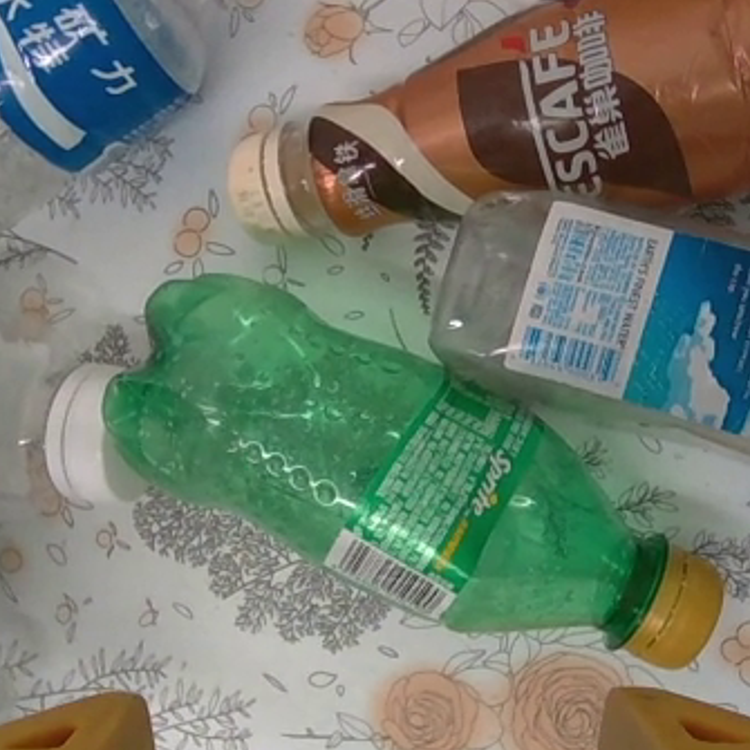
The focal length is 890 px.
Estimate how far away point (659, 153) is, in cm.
20.3
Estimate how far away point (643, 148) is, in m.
0.203
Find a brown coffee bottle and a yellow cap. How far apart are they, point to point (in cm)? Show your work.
Brown coffee bottle: pixel (594, 92), depth ≈ 20.0 cm
Yellow cap: pixel (677, 610), depth ≈ 21.2 cm
Gap in the image plane ≈ 12.3 cm
Depth gap = 21.2 - 20.0 = 1.2 cm
Distance = √(gap in the image plane² + depth gap²) = √(12.3² + 1.2²) = 12.4 cm
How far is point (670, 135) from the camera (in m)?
0.199
